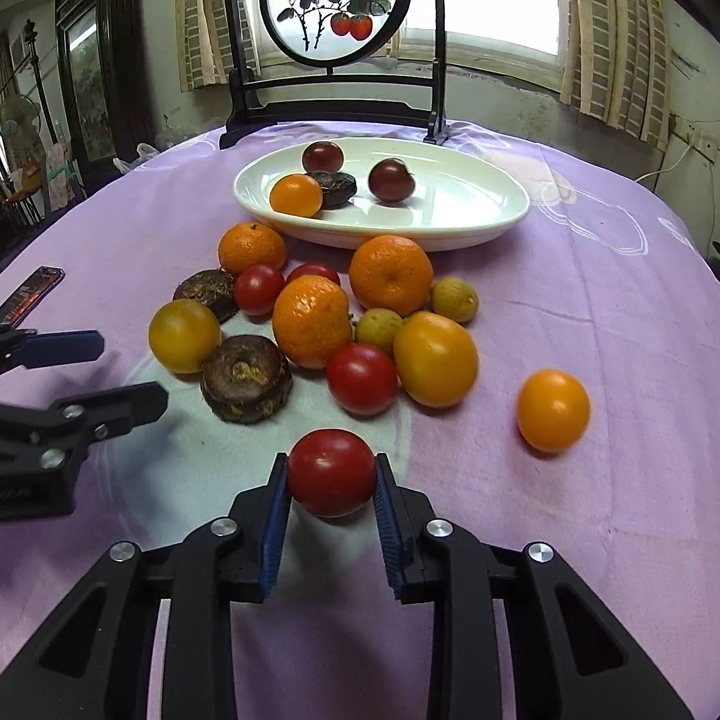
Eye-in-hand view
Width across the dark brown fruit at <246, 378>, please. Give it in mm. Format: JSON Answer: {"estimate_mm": 40}
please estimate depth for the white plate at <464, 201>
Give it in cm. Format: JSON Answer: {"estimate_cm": 26.7}
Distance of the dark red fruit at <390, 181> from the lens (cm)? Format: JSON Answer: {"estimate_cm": 24.2}
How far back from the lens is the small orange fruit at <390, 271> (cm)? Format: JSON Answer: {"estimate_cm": 16.3}
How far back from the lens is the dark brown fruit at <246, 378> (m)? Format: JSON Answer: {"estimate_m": 0.144}
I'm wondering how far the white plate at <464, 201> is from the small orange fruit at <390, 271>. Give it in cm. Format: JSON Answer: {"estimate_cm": 17.6}
